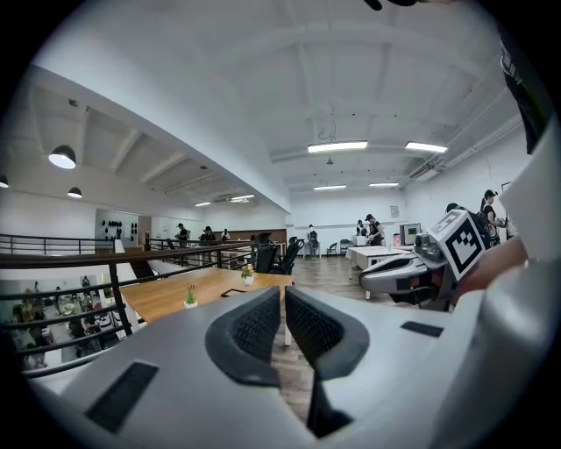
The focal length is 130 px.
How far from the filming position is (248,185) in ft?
8.44

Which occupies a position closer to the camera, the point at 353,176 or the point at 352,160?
the point at 352,160

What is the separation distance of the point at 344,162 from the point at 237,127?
3475mm

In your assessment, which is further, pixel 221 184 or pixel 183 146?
pixel 221 184

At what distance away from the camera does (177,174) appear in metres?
3.86

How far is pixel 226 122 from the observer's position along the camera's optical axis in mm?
1789

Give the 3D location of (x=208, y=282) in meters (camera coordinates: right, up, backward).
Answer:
(-0.571, -0.470, -0.908)

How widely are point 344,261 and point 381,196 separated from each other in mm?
3673

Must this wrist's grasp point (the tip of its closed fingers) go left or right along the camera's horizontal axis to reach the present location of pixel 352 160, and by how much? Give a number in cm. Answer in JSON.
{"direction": "right", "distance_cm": 233.0}

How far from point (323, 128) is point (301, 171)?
195.4cm

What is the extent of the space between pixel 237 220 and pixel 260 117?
4451 millimetres

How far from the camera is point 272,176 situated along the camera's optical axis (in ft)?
12.54

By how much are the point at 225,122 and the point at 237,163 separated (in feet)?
2.41

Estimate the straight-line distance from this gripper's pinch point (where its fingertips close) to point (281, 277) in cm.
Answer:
109.3

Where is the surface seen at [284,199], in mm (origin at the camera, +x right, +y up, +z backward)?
(130, 908, -5043)

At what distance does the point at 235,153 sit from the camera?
2.09m

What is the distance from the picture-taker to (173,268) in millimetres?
3274

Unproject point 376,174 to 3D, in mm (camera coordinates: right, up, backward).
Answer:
(3893, 1964, -4537)

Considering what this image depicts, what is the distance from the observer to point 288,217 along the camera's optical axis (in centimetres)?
594.2

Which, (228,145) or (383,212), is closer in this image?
(228,145)

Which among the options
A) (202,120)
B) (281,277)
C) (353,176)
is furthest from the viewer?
(353,176)

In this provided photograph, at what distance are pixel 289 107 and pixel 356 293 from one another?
3821mm

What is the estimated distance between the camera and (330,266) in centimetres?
428.5

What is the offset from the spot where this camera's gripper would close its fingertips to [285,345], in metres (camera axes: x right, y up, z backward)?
(0.035, -1.176, -0.936)

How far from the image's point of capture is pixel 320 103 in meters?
2.00

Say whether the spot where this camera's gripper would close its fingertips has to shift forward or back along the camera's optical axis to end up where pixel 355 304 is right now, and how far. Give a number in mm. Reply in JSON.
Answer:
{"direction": "back", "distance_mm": 45}

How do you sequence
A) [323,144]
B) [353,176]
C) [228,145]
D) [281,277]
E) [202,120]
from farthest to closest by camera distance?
[353,176] > [323,144] > [228,145] > [202,120] > [281,277]
